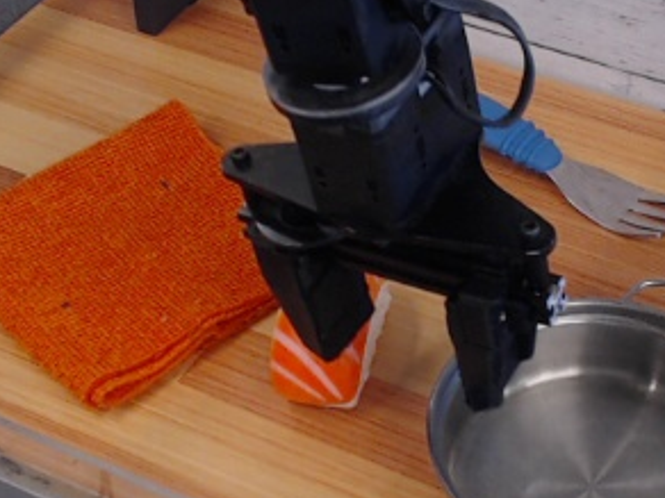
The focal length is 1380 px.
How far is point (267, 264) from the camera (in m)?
0.394
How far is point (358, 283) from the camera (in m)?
0.422
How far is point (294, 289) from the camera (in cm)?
39.6
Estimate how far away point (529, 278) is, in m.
0.356
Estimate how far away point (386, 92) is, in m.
0.326
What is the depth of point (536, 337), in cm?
39.4
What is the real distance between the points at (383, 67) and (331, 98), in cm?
1.5
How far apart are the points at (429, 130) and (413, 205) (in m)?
0.020
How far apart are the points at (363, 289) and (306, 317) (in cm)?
2.7
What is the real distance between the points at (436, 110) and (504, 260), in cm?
4.3
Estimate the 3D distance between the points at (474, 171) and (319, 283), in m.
0.064
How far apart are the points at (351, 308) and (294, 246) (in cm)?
4.1
